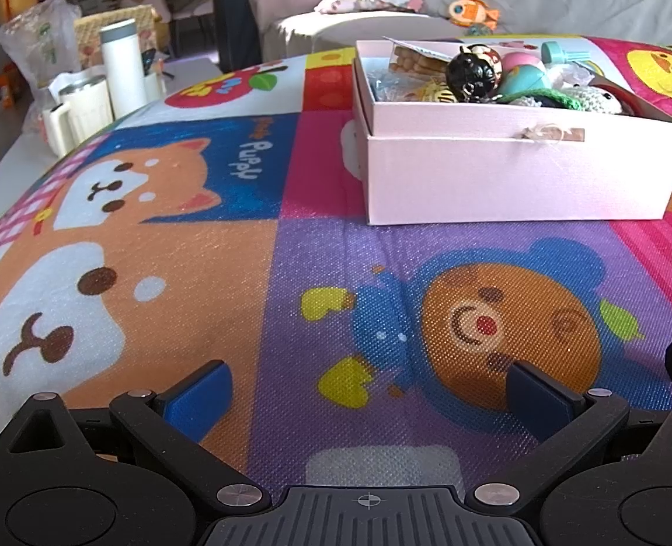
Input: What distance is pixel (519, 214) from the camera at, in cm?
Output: approximately 22.9 centimetres
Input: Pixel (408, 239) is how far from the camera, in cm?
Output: approximately 22.5 centimetres
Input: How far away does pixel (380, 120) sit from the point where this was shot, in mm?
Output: approximately 199 millimetres
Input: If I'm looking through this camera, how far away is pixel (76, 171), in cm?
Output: approximately 32.6 centimetres
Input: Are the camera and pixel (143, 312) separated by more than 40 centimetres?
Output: no
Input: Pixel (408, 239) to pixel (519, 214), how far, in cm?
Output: approximately 6.6 centimetres
